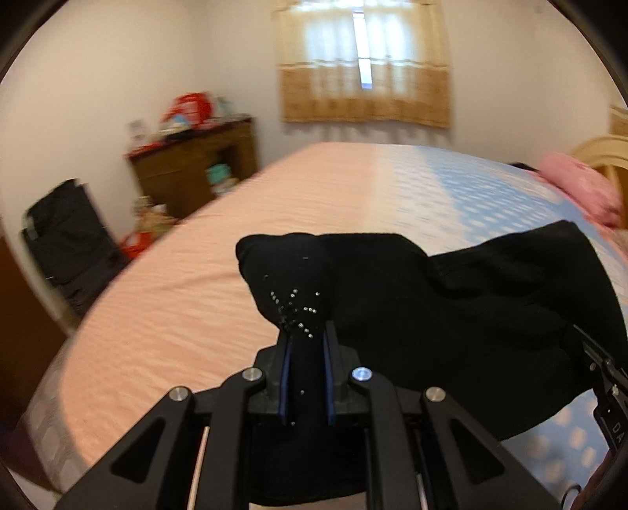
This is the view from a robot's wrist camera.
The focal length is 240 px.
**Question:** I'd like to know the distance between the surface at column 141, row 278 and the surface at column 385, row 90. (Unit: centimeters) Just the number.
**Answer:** 216.6

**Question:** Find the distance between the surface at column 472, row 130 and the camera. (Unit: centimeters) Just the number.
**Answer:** 150.4

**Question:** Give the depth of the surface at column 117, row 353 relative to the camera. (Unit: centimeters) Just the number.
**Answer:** 22.0

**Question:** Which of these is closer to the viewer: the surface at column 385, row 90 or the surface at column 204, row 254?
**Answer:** surface at column 204, row 254

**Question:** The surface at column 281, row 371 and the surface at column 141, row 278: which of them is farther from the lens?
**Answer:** surface at column 141, row 278

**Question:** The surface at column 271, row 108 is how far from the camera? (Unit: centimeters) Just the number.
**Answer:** 198.2

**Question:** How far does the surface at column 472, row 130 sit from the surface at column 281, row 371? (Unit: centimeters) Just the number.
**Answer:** 240.8

